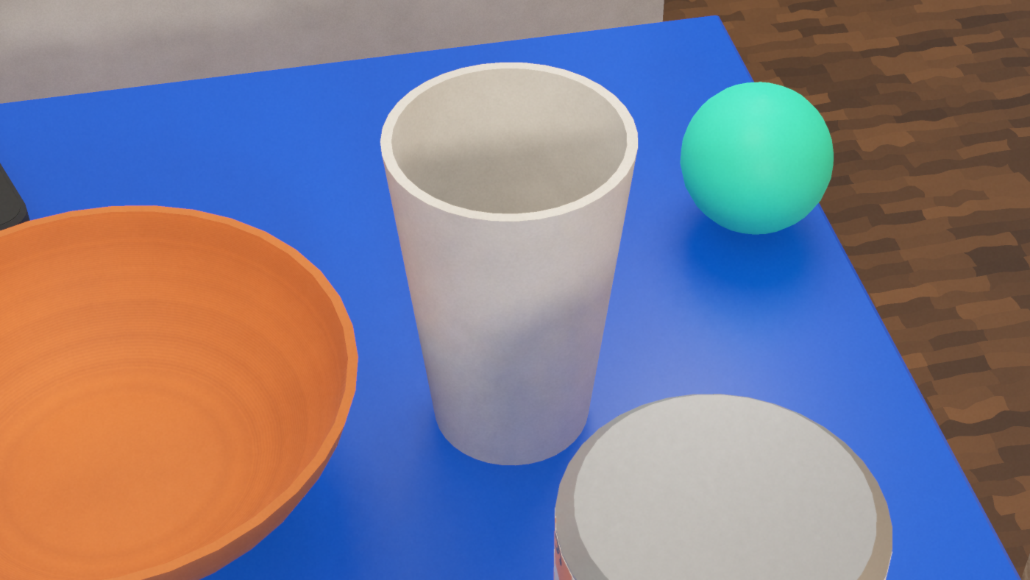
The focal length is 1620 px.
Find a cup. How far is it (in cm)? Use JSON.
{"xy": [510, 271], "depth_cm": 43.8}
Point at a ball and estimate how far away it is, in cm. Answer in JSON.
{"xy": [757, 157], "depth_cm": 54.8}
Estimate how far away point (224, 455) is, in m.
0.505
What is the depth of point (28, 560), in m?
0.474
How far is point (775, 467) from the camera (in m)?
0.362
